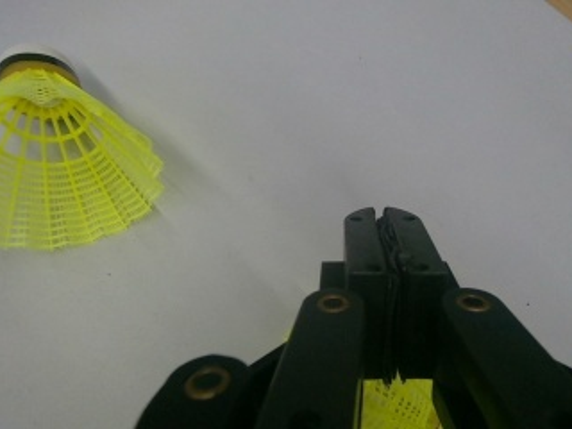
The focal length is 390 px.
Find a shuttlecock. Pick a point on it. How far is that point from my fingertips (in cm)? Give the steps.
Where the fingertips would meet: pixel (376, 237), depth ≈ 11.2 cm
Shuttlecock: pixel (63, 165), depth ≈ 15.6 cm
Ahead = object depth - fingertip depth = 15.6 - 11.2 = 4.4 cm
Right of the fingertips ≈ -12.3 cm
Down from the fingertips ≈ -2.6 cm
Straight-line distance = √(ahead² + right² + down²) = √(4.4² + (-12.3)² + (-2.6)²) = 13.3 cm
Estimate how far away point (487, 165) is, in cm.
19.4
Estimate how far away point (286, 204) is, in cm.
17.1
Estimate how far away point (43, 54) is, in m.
0.150
